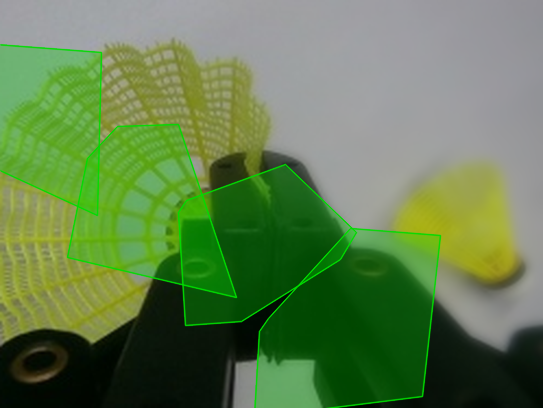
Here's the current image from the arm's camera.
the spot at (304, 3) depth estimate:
343 mm
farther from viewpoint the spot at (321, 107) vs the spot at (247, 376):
The spot at (321, 107)
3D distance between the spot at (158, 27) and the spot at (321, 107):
120 mm
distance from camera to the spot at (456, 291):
301 mm
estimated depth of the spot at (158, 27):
304 mm
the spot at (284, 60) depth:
322 mm
